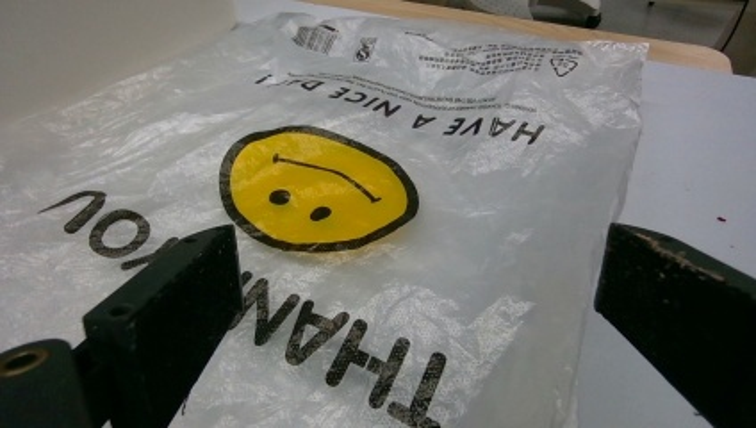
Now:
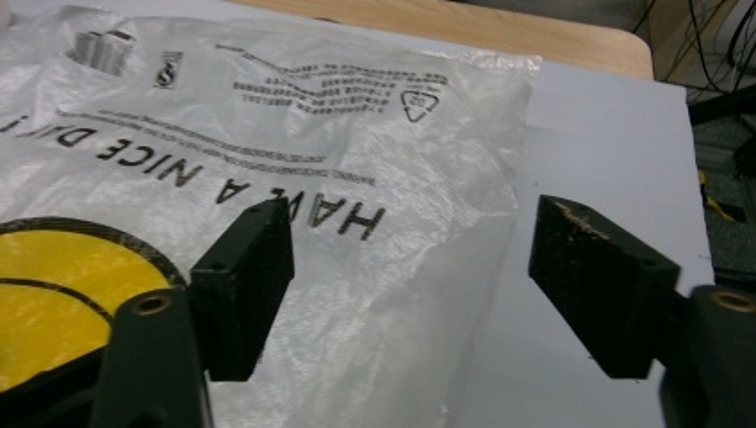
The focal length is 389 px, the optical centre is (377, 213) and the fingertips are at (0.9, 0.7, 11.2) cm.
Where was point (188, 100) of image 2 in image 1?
[382, 68]
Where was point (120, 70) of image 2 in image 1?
[327, 50]
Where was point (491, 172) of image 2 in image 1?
[618, 103]
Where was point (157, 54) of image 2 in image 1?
[357, 39]
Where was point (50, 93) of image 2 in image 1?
[283, 63]
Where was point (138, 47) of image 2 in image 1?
[340, 35]
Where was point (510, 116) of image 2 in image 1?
[629, 77]
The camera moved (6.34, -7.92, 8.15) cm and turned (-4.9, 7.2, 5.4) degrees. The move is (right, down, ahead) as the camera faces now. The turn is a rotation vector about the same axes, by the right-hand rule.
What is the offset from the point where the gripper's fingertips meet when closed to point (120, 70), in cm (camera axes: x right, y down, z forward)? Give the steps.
Match in image 1: (327, 50)
Lens distortion: small
Corrected for the turn = (327, 50) rotated by (4.9, -7.2, -5.4) degrees = (255, 12)
Parallax in x = 255 - 120 = 135 px
Pixels from centre = 255 - 377 = -122 px
Depth = (focal length × move right - pixels from centre × move ahead) / parallax = (389 × 6.34 - (-122) × 8.15) / 135 = (2466.26 - (-994.3)) / 135 = 3460.56 / 135 = 25.6 cm
Right of the camera ≈ -17.1 cm
Down from the camera ≈ -9.5 cm
From the fingertips = (right, down, depth) - fingertips = (-17.1, -9.5, 25.6) - (0.9, 0.7, 11.2) = (-18.0, -10.2, 14.4) cm
Would closing now pinch that exact spot? no
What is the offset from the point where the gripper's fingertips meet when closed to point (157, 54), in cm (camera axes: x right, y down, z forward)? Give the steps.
Match in image 1: (357, 39)
Lens distortion: small
Corrected for the turn = (357, 39) rotated by (4.9, -7.2, -5.4) degrees = (286, -1)
Parallax in x = 286 - 157 = 129 px
Pixels from centre = 286 - 377 = -91 px
Depth = (focal length × move right - pixels from centre × move ahead) / parallax = (389 × 6.34 - (-91) × 8.15) / 129 = (2466.26 - (-741.65)) / 129 = 3207.91 / 129 = 24.9 cm
Right of the camera ≈ -14.2 cm
Down from the camera ≈ -10.3 cm
From the fingertips = (right, down, depth) - fingertips = (-14.2, -10.3, 24.9) - (0.9, 0.7, 11.2) = (-15.1, -11.0, 13.7) cm
Would closing now pinch that exact spot? no
